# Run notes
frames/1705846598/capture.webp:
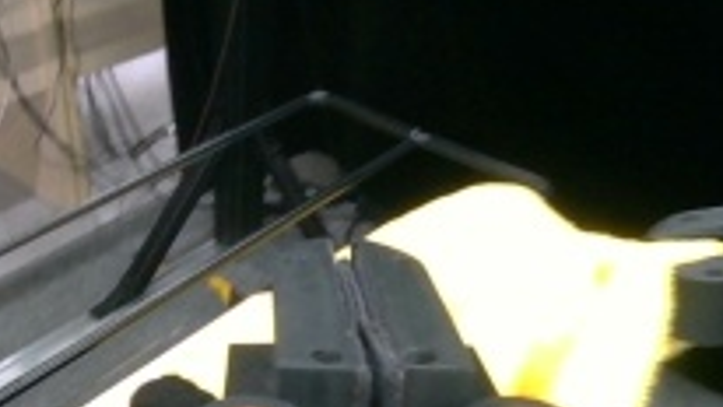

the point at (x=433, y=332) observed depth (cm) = 7
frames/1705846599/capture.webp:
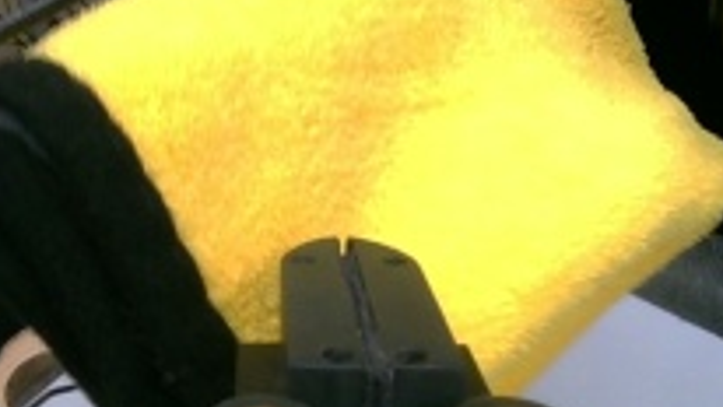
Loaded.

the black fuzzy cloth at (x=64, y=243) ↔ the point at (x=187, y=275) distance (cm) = 2
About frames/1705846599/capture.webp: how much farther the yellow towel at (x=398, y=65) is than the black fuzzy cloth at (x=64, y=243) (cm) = 4
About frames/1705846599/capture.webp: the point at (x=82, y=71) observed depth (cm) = 11
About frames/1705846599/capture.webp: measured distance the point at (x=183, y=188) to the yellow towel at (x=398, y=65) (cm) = 5
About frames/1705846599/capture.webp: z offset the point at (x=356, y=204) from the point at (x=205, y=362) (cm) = 3
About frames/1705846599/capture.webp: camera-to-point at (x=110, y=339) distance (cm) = 10
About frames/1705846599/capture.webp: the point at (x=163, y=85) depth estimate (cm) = 12
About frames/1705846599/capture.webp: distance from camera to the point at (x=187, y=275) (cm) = 10
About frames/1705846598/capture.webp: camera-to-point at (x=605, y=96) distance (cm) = 119
